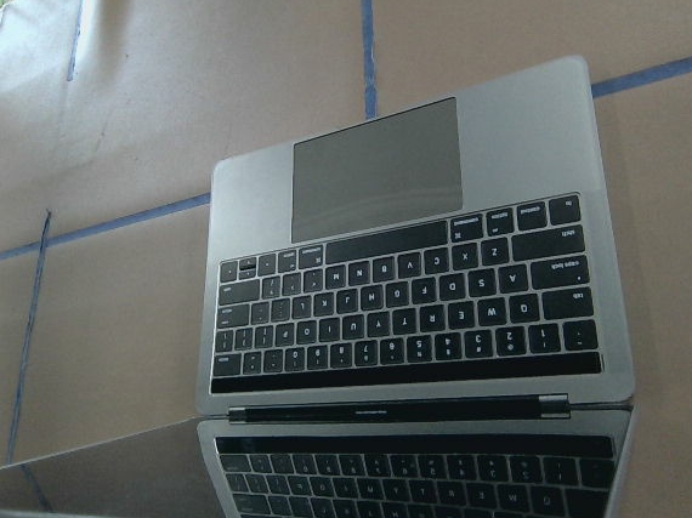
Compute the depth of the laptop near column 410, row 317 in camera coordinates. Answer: Maybe 36.4 cm.
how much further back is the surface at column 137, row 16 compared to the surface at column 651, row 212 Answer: By about 32.7 cm.
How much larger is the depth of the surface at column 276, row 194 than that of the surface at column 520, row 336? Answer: Approximately 12.7 cm.
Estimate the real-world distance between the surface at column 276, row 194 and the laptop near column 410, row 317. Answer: My estimate is 16.0 cm.
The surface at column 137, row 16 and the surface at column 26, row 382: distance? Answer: Straight line: 41.9 cm.
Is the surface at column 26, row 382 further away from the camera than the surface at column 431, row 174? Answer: yes
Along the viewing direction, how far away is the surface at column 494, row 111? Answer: That's 37.6 cm.
